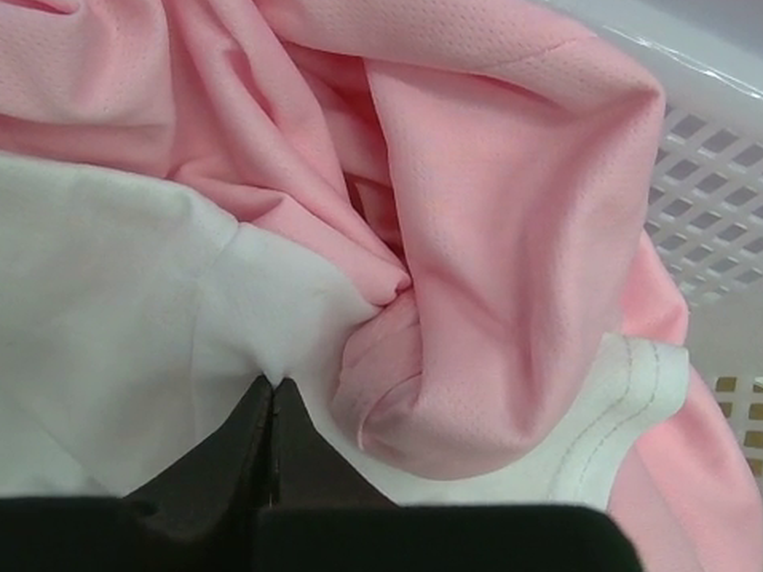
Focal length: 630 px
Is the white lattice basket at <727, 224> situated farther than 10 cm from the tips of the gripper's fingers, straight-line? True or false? true
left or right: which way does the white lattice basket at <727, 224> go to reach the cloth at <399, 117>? left
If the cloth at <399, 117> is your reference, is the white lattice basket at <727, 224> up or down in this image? down
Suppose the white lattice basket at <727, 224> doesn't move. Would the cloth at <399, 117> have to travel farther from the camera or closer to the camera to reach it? farther
